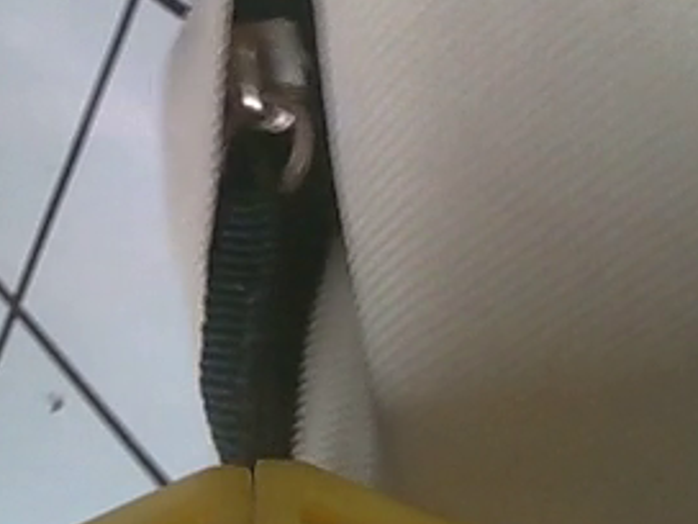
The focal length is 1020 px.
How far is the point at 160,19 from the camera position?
0.240 metres

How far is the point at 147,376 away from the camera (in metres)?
0.248

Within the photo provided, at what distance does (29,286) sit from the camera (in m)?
0.276

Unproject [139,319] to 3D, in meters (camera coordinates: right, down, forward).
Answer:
(-0.052, 0.014, 0.249)

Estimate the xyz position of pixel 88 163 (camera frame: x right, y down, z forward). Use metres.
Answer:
(-0.068, -0.026, 0.258)

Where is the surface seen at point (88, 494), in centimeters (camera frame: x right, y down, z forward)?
(-6.8, 6.0, 26.4)

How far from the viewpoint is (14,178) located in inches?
10.92

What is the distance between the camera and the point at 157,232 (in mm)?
243

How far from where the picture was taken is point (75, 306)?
26.4cm

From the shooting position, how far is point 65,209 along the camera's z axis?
265 millimetres

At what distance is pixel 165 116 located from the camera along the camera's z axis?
0.236 meters

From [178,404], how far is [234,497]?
0.535 ft

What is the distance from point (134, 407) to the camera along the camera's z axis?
252 mm
